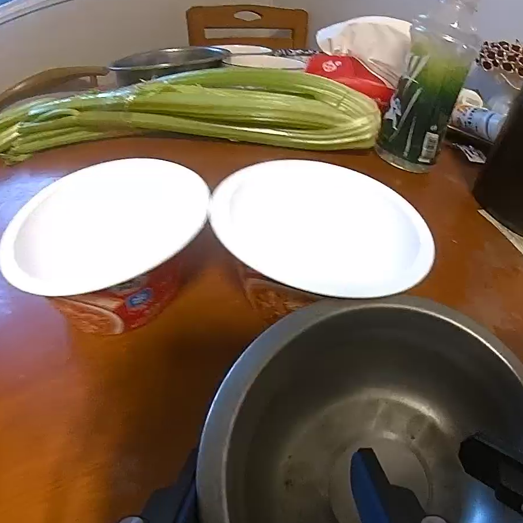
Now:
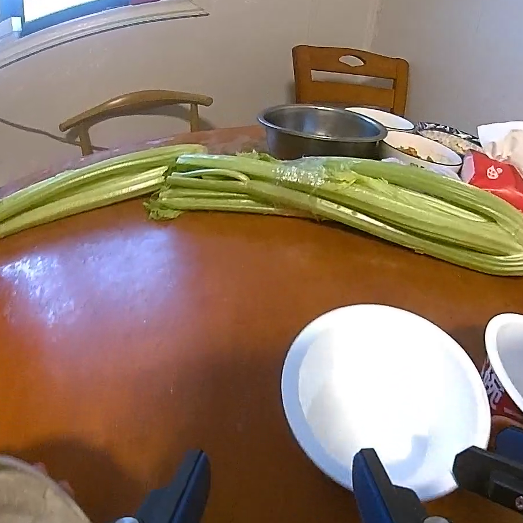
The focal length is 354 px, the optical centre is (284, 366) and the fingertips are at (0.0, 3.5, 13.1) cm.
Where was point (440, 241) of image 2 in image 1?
[253, 125]
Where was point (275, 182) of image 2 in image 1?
[98, 108]
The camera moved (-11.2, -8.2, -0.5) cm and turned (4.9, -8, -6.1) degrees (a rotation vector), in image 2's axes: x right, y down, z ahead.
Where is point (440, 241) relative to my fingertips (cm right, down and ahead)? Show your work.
In image 1: (253, 125)
Lens distortion: too large to triangulate
Depth by eye ≈ 29.4 cm
Right of the camera ≈ 14.6 cm
Down from the camera ≈ -11.7 cm
From the fingertips = (right, down, depth) - fingertips = (14.6, -11.7, 29.4) - (0.0, 3.5, 13.1) = (14.6, -15.2, 16.3) cm
Would the fingertips close on that exact spot? no
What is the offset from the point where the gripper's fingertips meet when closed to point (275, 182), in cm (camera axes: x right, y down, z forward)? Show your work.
In image 1: (98, 108)
Lens distortion: too large to triangulate
Depth by eye ≈ 29.6 cm
Right of the camera ≈ -0.9 cm
Down from the camera ≈ -17.1 cm
From the fingertips = (right, down, depth) - fingertips = (-0.9, -17.1, 29.6) - (0.0, 3.5, 13.1) = (-0.9, -20.6, 16.5) cm
Would the fingertips close on that exact spot? no
